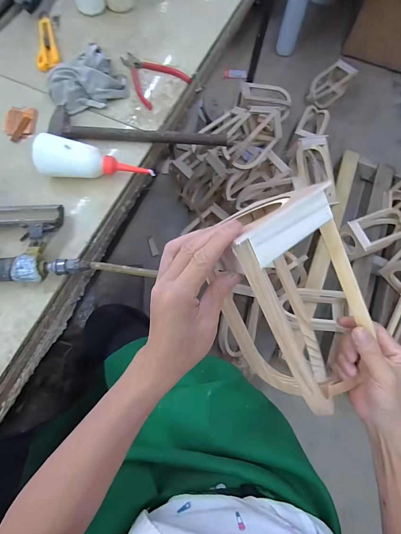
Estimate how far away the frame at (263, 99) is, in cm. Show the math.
Edges: (239, 90), (291, 108)
True size across the line of sight: about 26.4 cm
Size in the image = sqrt((291 - 239)^2 + (108 - 90)^2) = 55 px
Focal length: about 270 px
Depth = focal length * true size / size in the image = 270 * 26.4 / 55 = 129.6 cm
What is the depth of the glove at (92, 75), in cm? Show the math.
Edges: (54, 104), (113, 67)
True size across the line of sight: about 13.0 cm
Size in the image = sqrt((113 - 54)^2 + (104 - 67)^2) = 70 px
Depth = focal length * true size / size in the image = 270 * 13.0 / 70 = 50.1 cm
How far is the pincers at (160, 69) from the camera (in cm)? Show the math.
Edges: (121, 59), (151, 104)
True size across the line of sight: about 11.0 cm
Size in the image = sqrt((151 - 121)^2 + (104 - 59)^2) = 54 px
Depth = focal length * true size / size in the image = 270 * 11.0 / 54 = 55.0 cm
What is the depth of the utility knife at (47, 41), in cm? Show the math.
Edges: (47, 16), (47, 72)
True size across the line of sight: about 11.5 cm
Size in the image = 72 - 16 = 56 px
Depth = focal length * true size / size in the image = 270 * 11.5 / 56 = 55.4 cm
